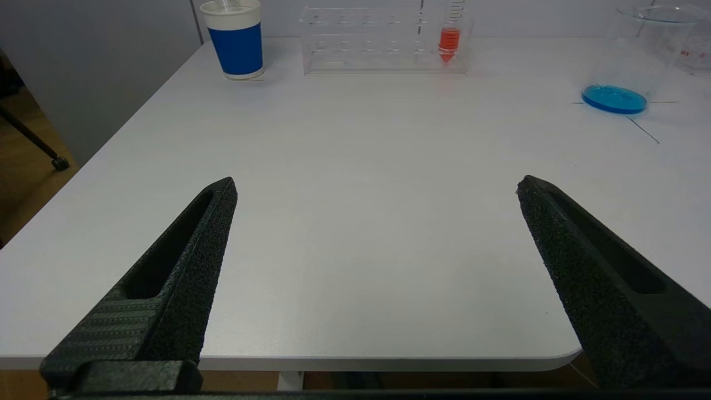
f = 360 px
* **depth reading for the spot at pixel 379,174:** 0.340 metres.
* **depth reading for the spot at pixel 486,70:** 0.535 metres.
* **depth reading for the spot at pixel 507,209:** 0.302 metres.
